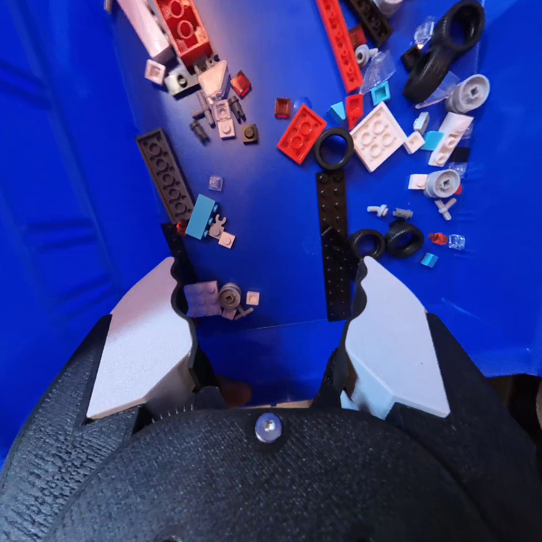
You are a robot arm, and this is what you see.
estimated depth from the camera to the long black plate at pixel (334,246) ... 144 millimeters
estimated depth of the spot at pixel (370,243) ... 149 millimeters
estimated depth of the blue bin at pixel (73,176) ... 81 millimeters
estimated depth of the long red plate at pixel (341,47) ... 114 millimeters
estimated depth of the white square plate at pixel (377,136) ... 125 millimeters
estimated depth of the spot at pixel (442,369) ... 65 millimeters
